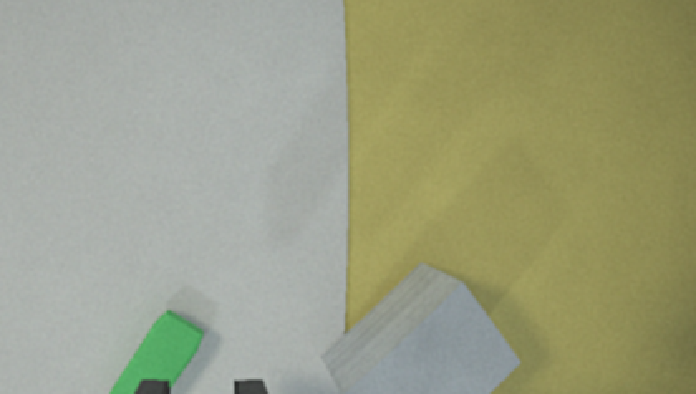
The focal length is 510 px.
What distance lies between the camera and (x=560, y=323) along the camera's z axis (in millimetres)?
214

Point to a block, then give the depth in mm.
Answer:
[420, 361], 157 mm

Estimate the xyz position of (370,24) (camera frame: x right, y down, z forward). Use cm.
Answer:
(1.0, -6.5, 18.4)

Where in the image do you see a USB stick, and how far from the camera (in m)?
(154, 360), 0.161 m

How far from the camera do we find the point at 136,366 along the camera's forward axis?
0.160 metres

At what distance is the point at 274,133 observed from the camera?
176mm

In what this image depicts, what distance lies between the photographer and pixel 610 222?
0.218 metres

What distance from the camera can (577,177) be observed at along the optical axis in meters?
0.211

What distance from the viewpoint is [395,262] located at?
191 millimetres

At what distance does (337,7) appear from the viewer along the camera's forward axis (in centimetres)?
18.0

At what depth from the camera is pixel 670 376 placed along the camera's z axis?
240 millimetres

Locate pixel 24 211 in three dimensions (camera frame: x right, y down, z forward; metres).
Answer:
(-0.114, 0.002, 0.154)
